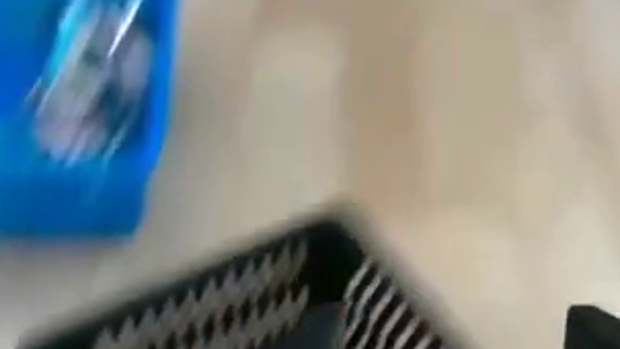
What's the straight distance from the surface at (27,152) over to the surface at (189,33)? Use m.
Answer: ~0.118 meters
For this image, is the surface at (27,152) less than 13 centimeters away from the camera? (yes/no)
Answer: No.
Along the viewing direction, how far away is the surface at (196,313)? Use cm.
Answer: It's about 21.9 centimeters away.
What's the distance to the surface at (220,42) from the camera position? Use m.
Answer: Somewhere near 0.386 meters.
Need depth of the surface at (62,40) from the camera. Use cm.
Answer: I'd estimate 31.0 centimeters.
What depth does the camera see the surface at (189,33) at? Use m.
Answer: 0.388 meters.
